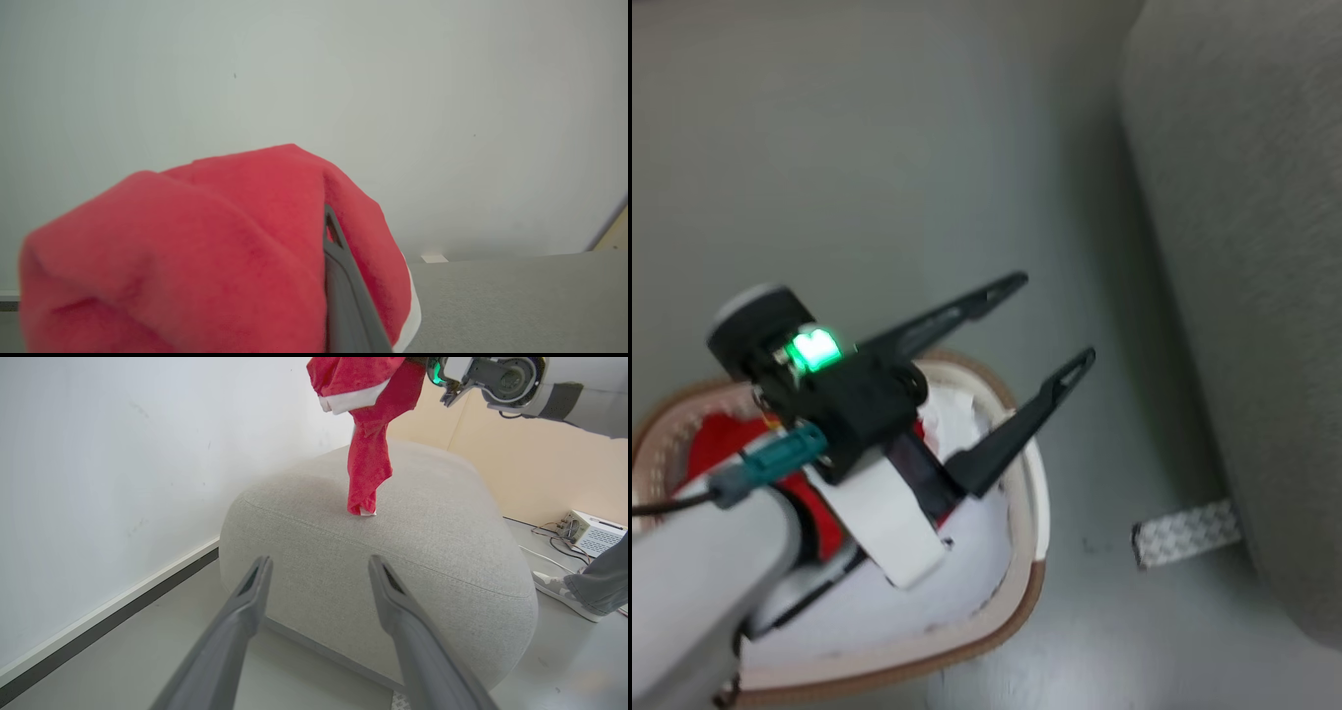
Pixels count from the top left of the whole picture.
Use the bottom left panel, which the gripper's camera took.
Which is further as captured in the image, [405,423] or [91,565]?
[405,423]

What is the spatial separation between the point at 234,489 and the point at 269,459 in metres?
0.19

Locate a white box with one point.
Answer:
[595,534]

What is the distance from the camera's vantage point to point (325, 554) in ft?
1.23

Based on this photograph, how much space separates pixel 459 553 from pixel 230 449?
619 mm

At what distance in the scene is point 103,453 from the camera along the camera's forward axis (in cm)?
40.1

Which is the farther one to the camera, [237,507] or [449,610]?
[237,507]

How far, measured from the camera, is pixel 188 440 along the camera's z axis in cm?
54.1

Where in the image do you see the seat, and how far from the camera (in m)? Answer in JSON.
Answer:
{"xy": [431, 563], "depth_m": 0.343}

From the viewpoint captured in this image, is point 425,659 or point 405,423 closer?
point 425,659

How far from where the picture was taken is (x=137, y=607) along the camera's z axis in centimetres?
56.2

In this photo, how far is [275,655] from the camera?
0.53m

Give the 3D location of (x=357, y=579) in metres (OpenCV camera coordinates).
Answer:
(0.065, 0.053, 0.362)

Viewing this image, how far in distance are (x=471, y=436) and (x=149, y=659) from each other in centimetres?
168.0

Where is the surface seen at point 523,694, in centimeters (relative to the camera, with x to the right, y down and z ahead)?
(48.5, 35.0, 52.9)

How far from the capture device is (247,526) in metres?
0.42

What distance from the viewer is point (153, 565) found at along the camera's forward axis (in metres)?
0.57

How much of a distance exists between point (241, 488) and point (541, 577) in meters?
1.13

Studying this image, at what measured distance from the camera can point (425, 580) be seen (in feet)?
1.11
